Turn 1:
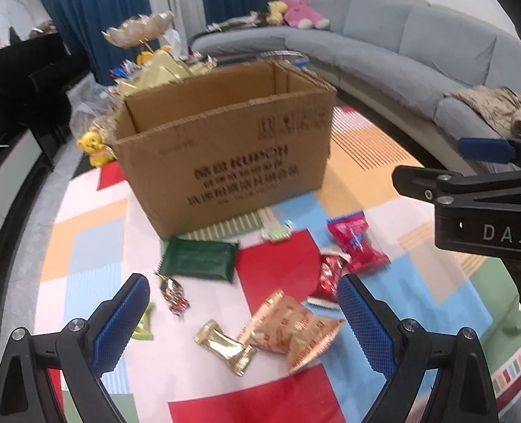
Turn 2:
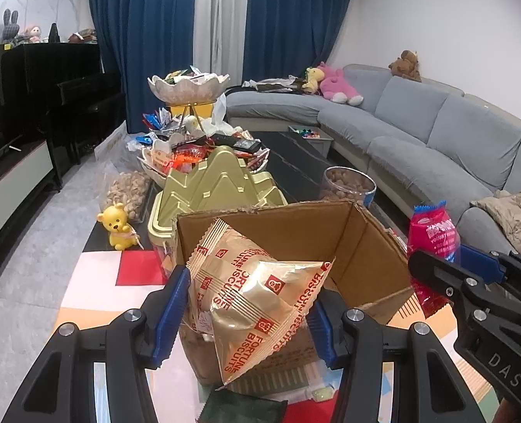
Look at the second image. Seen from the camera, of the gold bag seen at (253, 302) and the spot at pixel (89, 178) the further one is the spot at pixel (89, 178).
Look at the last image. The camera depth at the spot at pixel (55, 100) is 95.0 cm.
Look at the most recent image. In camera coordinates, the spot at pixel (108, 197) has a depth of 41.2 cm.
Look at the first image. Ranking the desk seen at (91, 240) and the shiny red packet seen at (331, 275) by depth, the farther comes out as the desk.
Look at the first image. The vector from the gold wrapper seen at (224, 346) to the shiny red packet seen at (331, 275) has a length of 12.4 cm.
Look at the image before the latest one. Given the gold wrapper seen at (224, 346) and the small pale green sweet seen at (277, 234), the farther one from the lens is the small pale green sweet.
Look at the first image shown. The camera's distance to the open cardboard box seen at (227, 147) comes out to 22.3 cm.
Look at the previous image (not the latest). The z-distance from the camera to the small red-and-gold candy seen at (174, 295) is 22.7 cm.
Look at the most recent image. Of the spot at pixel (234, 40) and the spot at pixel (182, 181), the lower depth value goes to the spot at pixel (182, 181).
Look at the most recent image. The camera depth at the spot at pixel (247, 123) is 182.5 cm.
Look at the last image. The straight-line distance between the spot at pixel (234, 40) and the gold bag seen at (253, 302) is 270.4 cm.
